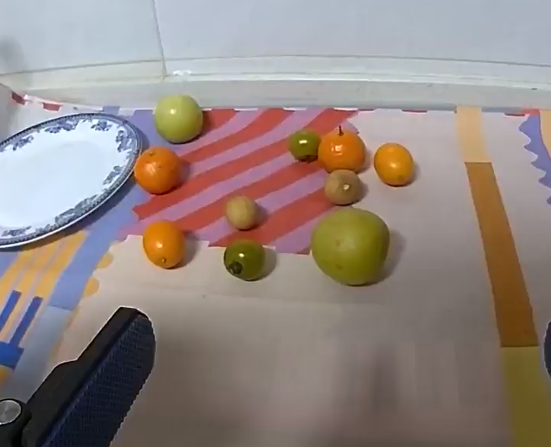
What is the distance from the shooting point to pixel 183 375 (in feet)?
0.880

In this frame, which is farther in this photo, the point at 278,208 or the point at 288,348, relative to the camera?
the point at 278,208

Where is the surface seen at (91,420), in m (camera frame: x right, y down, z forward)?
(-0.037, 0.039, 0.082)

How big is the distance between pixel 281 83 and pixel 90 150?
21.0 centimetres

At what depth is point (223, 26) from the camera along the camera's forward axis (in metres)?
0.445

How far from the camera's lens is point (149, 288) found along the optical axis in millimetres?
322

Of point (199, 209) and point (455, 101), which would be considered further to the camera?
point (455, 101)

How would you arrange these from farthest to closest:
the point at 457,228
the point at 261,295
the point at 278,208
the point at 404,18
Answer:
1. the point at 404,18
2. the point at 278,208
3. the point at 457,228
4. the point at 261,295

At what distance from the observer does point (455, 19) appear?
38.9 cm

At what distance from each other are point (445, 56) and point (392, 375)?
31.3 cm

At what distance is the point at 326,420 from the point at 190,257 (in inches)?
6.19

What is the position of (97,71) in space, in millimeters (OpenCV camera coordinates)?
(-213, -170, 508)

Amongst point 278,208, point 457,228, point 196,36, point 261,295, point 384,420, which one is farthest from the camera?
point 196,36

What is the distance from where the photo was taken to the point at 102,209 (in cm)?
39.5

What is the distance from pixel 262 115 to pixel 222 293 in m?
0.222

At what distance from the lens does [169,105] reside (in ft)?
1.458

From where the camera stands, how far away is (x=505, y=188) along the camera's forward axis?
0.357 m

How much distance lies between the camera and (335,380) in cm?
25.5

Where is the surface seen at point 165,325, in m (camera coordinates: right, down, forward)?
(-0.072, 0.066, 0.297)

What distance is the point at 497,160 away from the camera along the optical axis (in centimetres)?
38.5

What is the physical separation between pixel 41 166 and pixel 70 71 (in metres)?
0.133

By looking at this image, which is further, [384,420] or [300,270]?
[300,270]

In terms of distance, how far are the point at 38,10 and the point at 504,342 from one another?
1.854 ft
